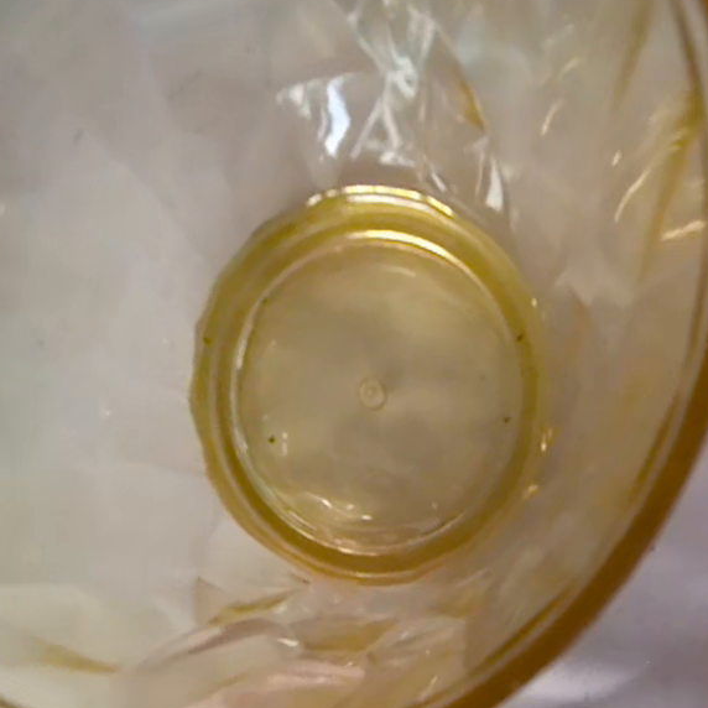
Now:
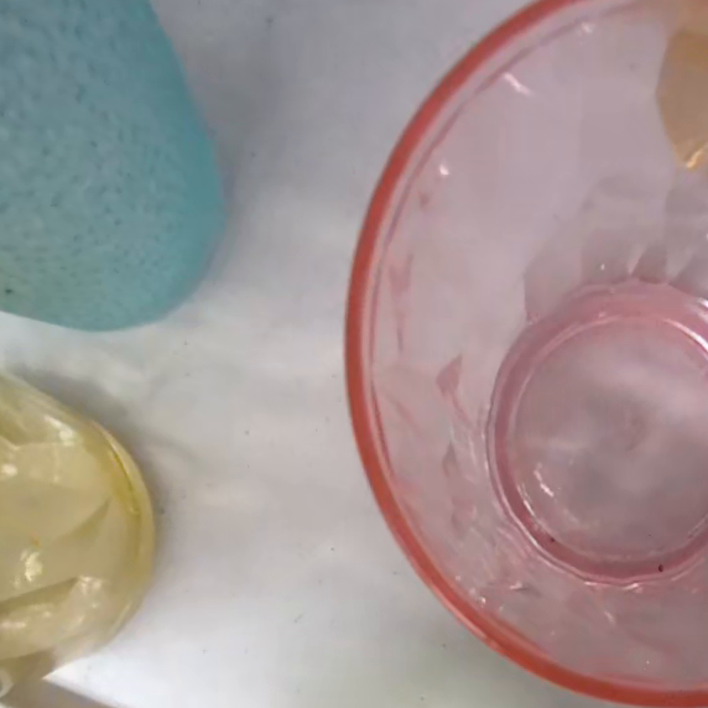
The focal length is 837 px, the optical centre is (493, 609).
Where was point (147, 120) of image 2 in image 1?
out of view
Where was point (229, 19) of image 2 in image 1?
out of view
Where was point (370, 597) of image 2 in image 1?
out of view
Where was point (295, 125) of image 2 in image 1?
out of view
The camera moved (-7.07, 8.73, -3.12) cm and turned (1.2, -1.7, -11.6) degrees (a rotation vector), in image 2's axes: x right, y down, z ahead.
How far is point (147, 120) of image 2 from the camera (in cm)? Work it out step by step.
In image 1: out of view, so can't triangulate
Estimated depth ≈ 14.6 cm
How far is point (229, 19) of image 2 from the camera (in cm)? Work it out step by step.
In image 1: out of view, so can't triangulate
Estimated depth ≈ 19.1 cm
